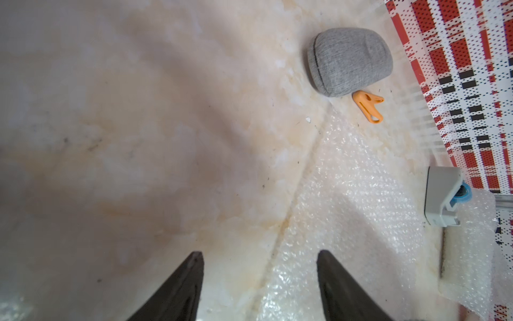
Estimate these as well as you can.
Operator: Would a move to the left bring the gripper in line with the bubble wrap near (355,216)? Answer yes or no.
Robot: No.
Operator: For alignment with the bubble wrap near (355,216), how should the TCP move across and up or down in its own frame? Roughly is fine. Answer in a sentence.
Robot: The gripper should go 12 centimeters to the right and 7 centimeters down.
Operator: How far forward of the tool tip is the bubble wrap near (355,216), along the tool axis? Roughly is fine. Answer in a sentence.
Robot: That'd be 10 centimeters.
